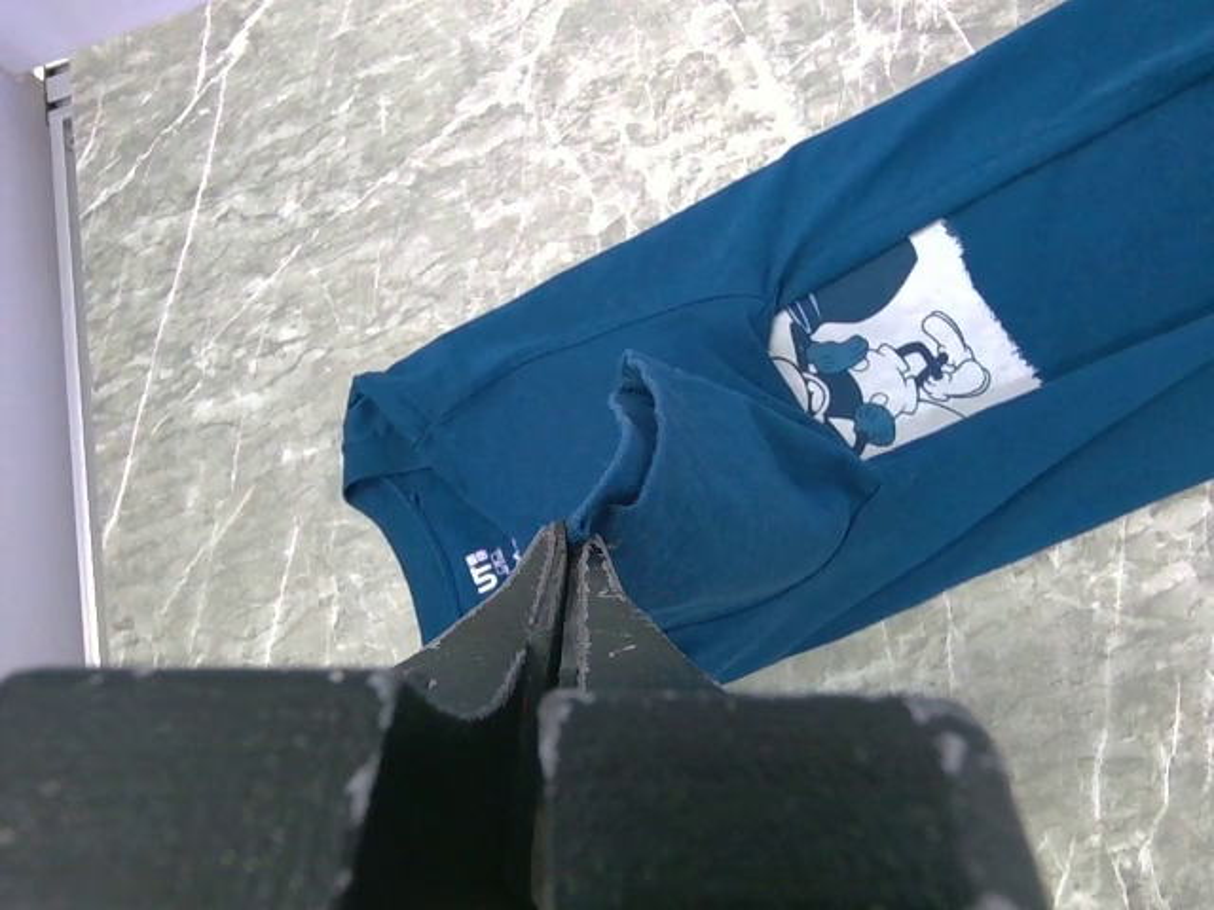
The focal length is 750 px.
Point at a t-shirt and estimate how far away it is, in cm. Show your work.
Position in the image: (913, 355)
Endpoints: (742, 180), (955, 582)
Apparent span = √((955 − 742)² + (582 − 180)²) = 455 px
True span ≈ 24.4 cm
Depth = focal length × true span / apparent span = 750 × 24.4 / 455 = 40.2 cm
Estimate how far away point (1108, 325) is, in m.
0.38
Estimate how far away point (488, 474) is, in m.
0.41
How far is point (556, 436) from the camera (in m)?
0.41
